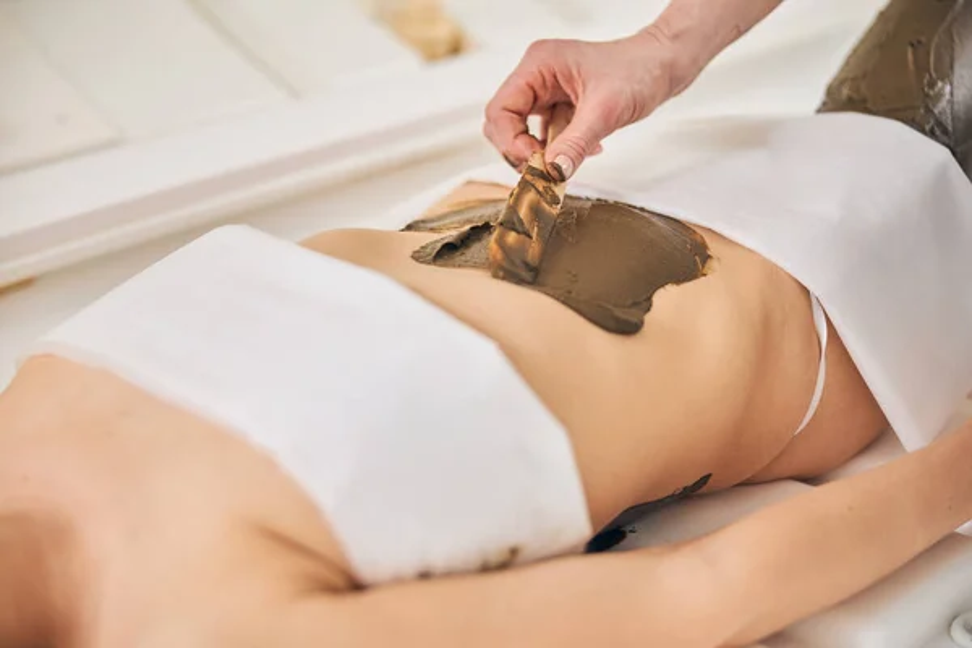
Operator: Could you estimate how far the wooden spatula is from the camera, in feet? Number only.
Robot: 4
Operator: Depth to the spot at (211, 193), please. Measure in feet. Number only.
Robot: 5
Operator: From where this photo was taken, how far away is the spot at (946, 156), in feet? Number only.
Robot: 4
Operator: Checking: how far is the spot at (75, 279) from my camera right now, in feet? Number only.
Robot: 5
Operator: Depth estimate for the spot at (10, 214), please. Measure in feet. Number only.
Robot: 5
